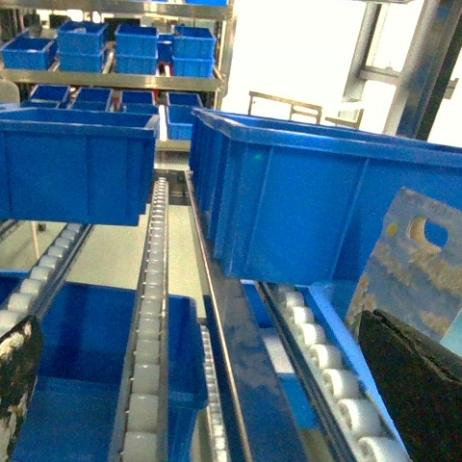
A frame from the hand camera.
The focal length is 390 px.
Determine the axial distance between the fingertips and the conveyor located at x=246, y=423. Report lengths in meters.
0.081
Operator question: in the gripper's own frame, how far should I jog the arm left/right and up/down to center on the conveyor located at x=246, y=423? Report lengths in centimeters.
right by 4.0; down by 16.3
